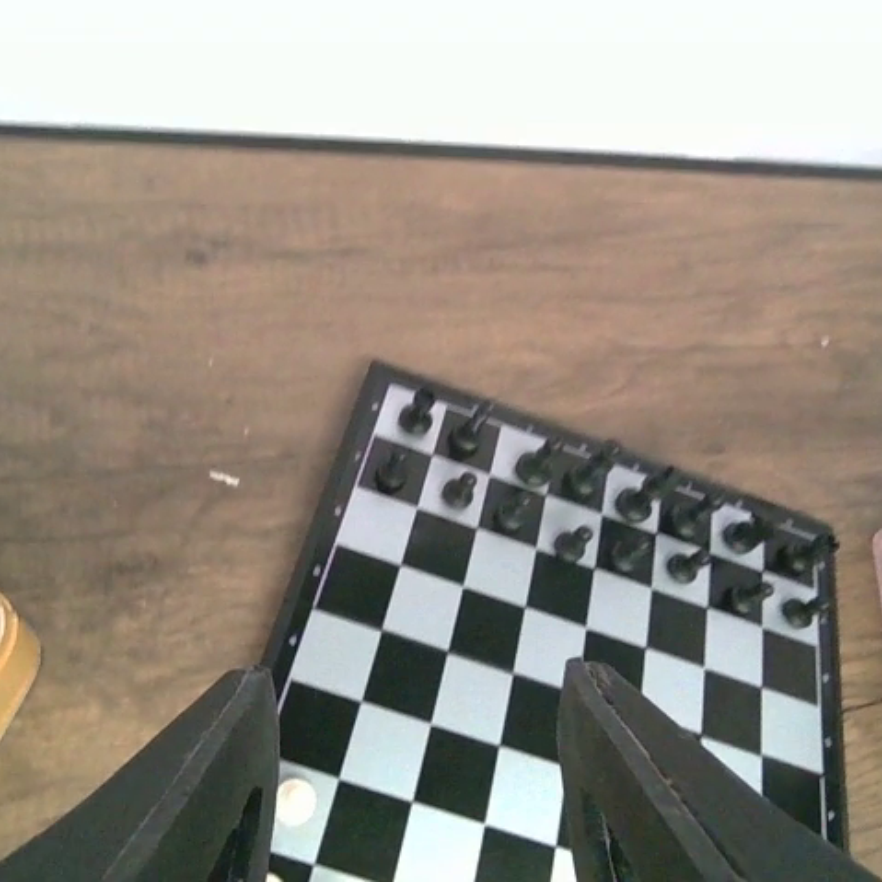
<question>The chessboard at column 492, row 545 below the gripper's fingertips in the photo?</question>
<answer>no</answer>
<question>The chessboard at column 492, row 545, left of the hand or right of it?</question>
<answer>right</answer>
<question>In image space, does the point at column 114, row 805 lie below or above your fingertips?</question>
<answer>below</answer>
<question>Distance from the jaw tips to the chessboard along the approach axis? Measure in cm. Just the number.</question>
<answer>23.1</answer>
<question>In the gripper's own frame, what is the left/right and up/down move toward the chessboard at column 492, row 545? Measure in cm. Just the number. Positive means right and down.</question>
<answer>(3.7, 12.3)</answer>
